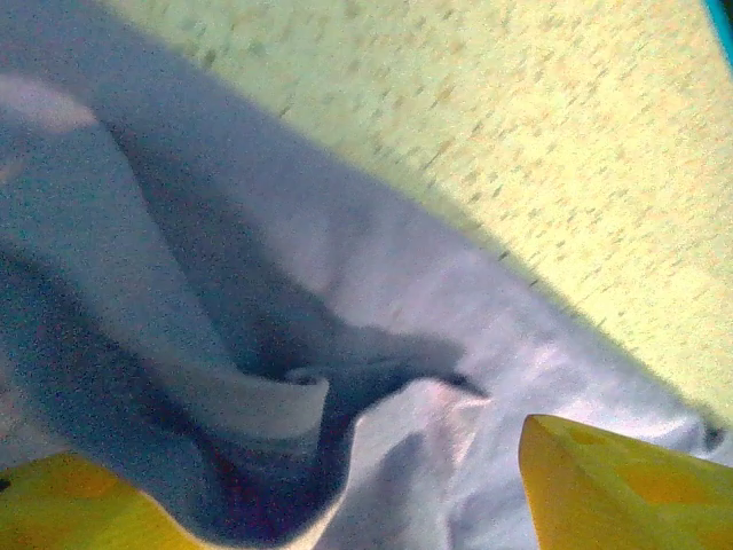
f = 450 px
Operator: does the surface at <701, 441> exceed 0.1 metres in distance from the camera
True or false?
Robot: true
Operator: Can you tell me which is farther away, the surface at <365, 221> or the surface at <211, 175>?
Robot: the surface at <365, 221>
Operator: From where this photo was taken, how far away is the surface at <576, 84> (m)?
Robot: 0.186 metres
